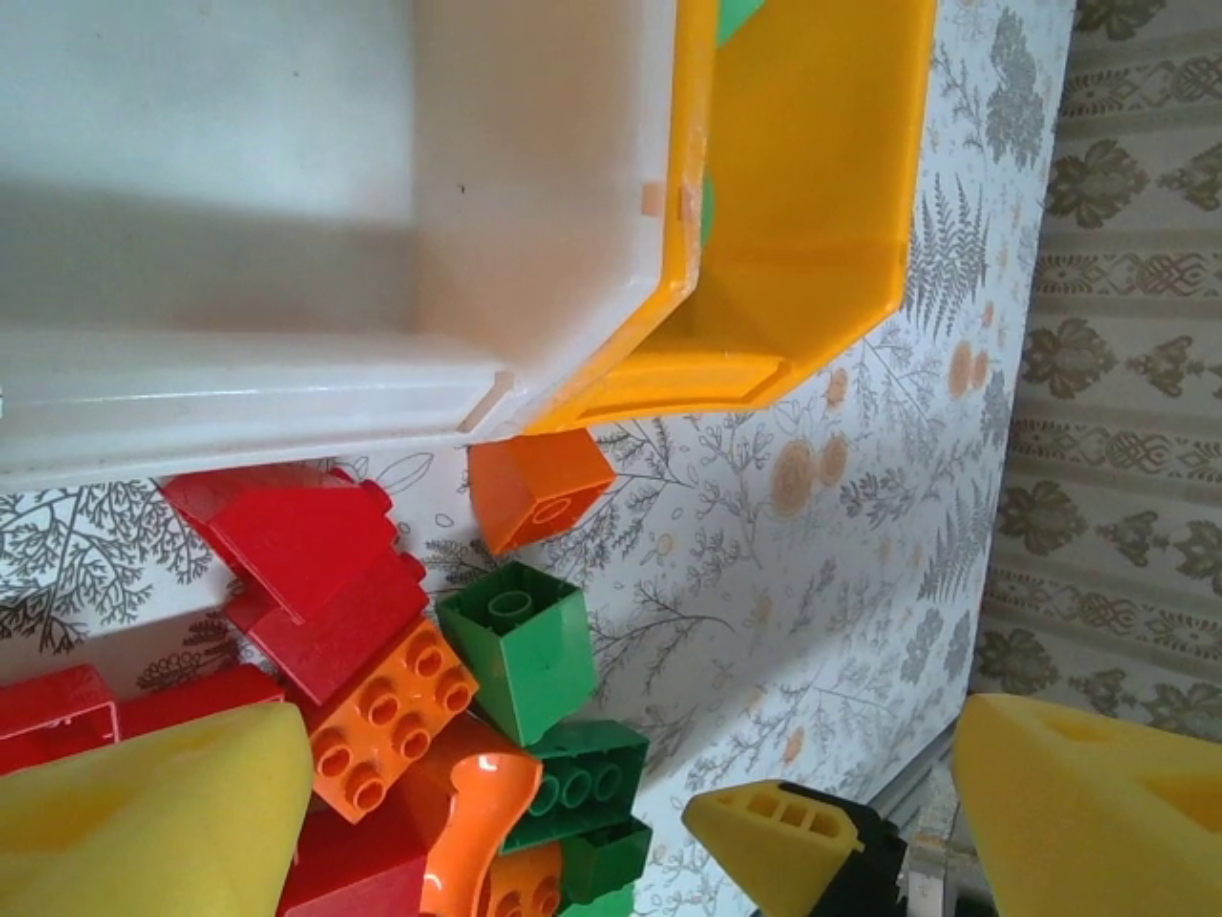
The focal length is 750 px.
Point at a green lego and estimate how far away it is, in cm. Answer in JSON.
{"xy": [516, 625], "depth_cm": 20.8}
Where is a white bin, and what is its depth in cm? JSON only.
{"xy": [308, 228], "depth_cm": 17.5}
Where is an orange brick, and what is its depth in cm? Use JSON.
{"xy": [379, 725], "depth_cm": 18.7}
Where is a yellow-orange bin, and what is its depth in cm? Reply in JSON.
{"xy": [808, 123], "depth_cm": 24.6}
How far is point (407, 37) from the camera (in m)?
0.183
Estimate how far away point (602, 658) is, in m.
0.284
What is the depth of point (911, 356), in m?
0.444
